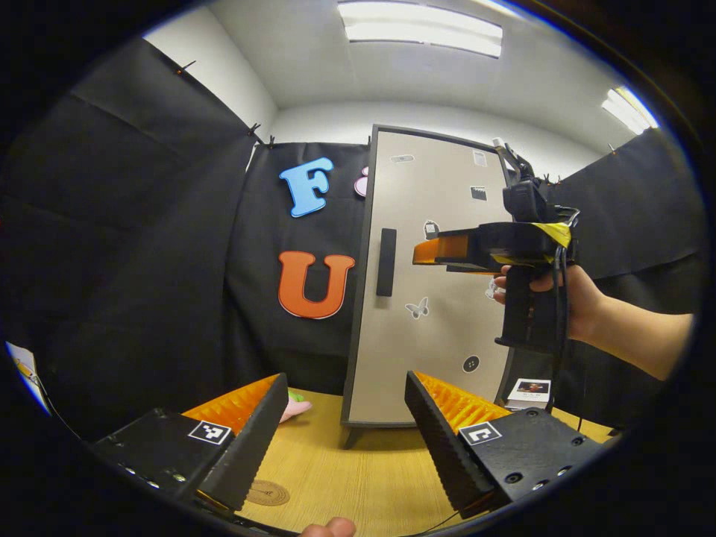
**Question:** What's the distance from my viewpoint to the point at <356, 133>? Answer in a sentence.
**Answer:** The camera is separated from the point at <356, 133> by 160.2 cm.

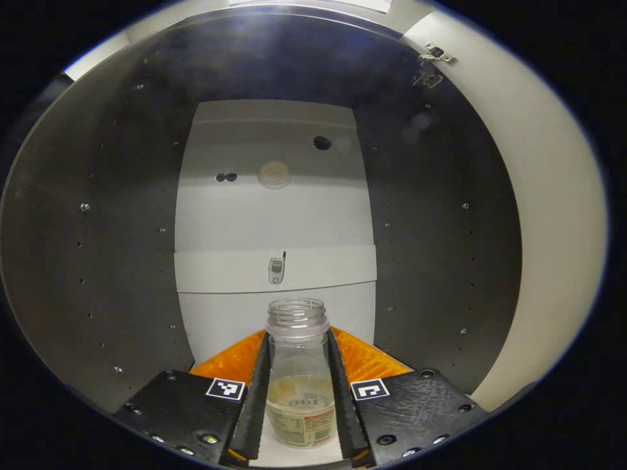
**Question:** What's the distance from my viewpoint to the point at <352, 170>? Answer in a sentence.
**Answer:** The camera is separated from the point at <352, 170> by 35.8 cm.

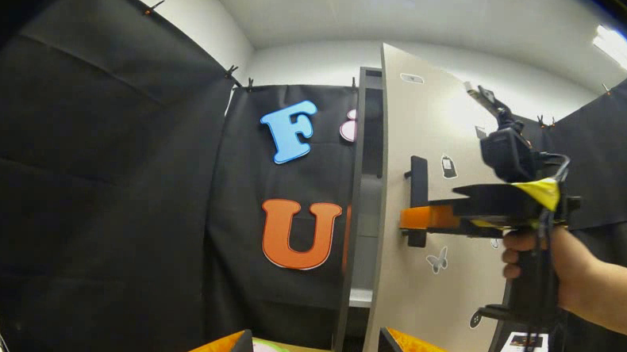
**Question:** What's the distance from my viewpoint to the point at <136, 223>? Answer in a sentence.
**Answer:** The camera is separated from the point at <136, 223> by 69.7 cm.

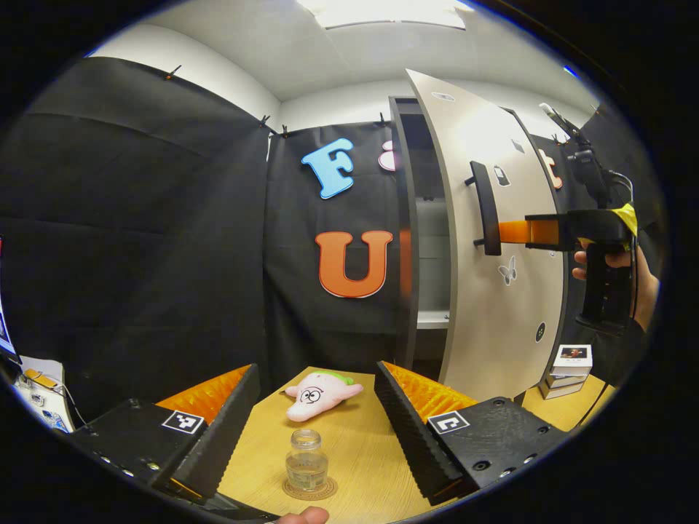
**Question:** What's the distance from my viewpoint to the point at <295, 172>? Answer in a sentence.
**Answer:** The camera is separated from the point at <295, 172> by 103.1 cm.

